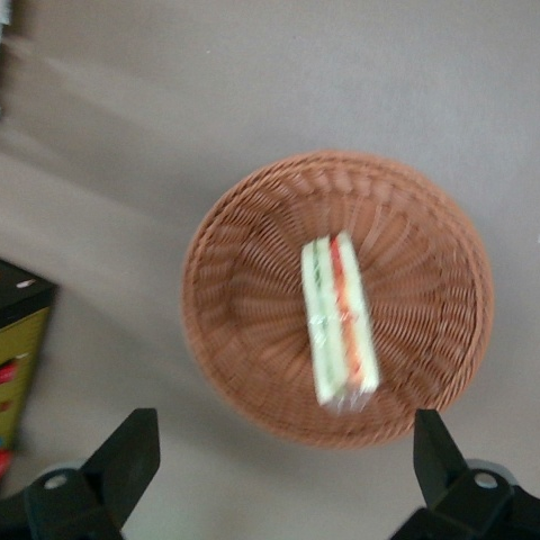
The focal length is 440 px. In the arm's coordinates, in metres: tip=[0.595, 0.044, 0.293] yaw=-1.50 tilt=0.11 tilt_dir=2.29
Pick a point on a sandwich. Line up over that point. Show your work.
Sandwich: pixel (339, 318)
Spot straight below the gripper: (330, 272)
Offset right in the image ≈ 0.009 m
Offset up in the image ≈ -0.035 m
Image right, in the arm's axes = (cos(yaw), sin(yaw)) = (cos(-1.50), sin(-1.50)) = (0.071, -0.997)
Image up, in the arm's axes = (-sin(yaw), cos(yaw)) = (0.997, 0.071)
Move = offset right × image right + offset up × image up = 0.009 × (0.071, -0.997) + (-0.035) × (0.997, 0.071) = (-0.034, -0.011) m
Target = tip + move = (0.595, 0.044) + (-0.034, -0.011) = (0.561, 0.033) m
Length of the move = √((-0.034)² + (-0.011)²) = 0.036 m
Lined up already (within 0.02 m)? 0.036 ≥ 0.02, so no
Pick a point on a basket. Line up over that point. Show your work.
Basket: pixel (240, 370)
Spot straight below the gripper: (330, 272)
Offset right in the image ≈ -0.098 m
Offset up in the image ≈ -0.114 m
Image right, in the arm's axes = (cos(yaw), sin(yaw)) = (cos(-1.50), sin(-1.50)) = (0.071, -0.997)
Image up, in the arm's axes = (-sin(yaw), cos(yaw)) = (0.997, 0.071)
Move = offset right × image right + offset up × image up = -0.098 × (0.071, -0.997) + (-0.114) × (0.997, 0.071) = (-0.121, 0.090) m
Target = tip + move = (0.595, 0.044) + (-0.121, 0.090) = (0.474, 0.134) m
Length of the move = √((-0.121)² + 0.090²) = 0.151 m
Lined up already (within 0.02 m)? 0.151 ≥ 0.02, so no
